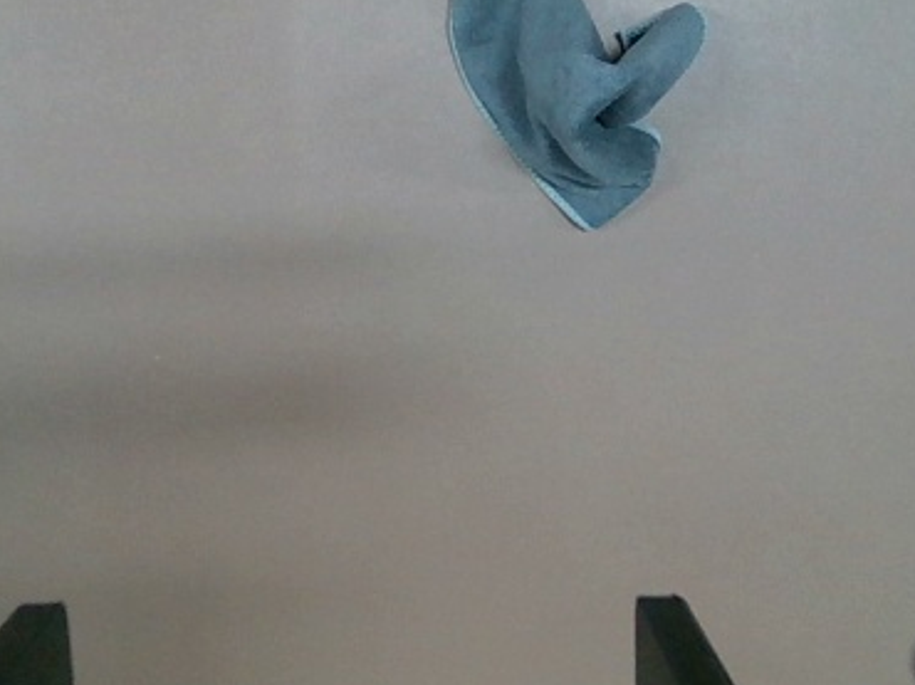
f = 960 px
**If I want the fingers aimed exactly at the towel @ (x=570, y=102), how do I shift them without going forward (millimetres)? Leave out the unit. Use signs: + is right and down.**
[96, -104]

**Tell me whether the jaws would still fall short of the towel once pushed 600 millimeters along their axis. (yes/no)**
no

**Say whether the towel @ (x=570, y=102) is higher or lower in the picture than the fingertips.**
higher

